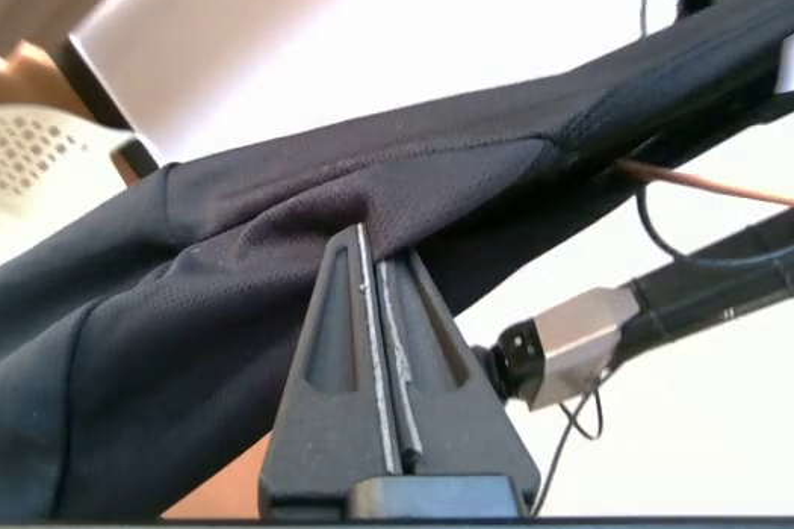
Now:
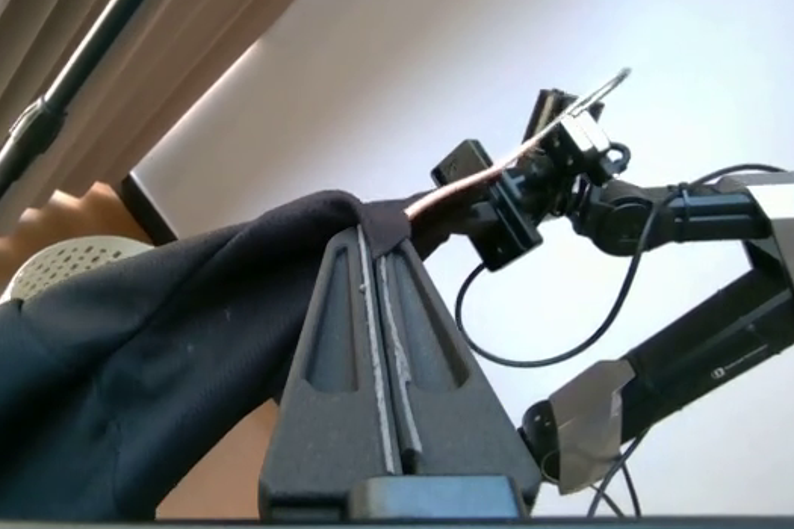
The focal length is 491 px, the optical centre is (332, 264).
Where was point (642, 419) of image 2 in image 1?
[634, 350]
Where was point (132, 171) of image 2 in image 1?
[71, 34]
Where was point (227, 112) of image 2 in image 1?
out of view
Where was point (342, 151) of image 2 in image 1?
[317, 30]
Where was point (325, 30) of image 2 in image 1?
out of view
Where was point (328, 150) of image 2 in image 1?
[302, 27]
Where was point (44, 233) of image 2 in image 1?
out of view
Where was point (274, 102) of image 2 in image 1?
out of view
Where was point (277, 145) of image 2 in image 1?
[242, 16]
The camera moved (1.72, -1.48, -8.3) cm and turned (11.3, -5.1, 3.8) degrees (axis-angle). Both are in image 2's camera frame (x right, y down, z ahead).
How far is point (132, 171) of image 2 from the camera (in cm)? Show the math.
Same point in image 1: (71, 34)
Lens distortion: small
Without the rotation = (71, 34) rotated by (-11.3, 5.1, -3.8) degrees = (129, 164)
Shift in y = 164 − 171 = -7 px, too small to triangulate
Estimated depth ≈ 162.2 cm
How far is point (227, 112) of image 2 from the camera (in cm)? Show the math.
Same point in image 1: out of view, so can't triangulate
Estimated depth ≈ 148.6 cm
